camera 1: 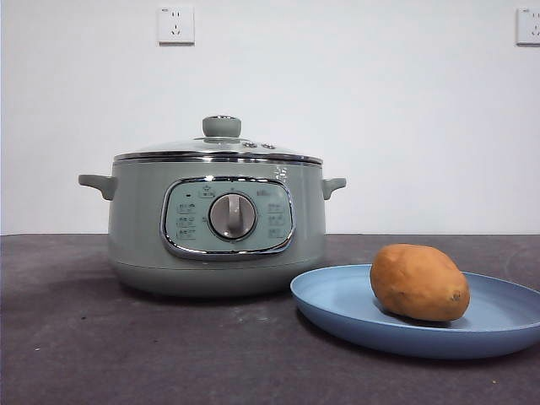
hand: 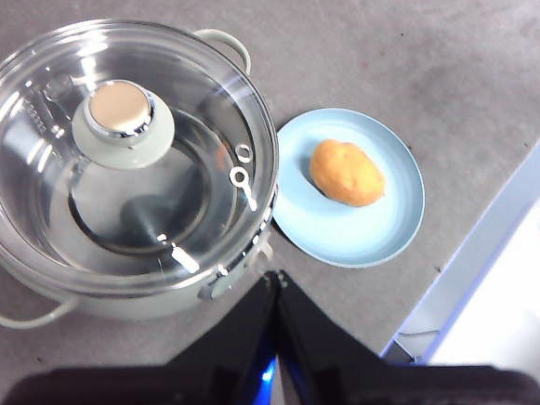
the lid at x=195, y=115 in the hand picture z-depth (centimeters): 44.4
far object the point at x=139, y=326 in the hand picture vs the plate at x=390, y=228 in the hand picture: plate at x=390, y=228 in the hand picture
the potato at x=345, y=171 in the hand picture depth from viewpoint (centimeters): 46.2
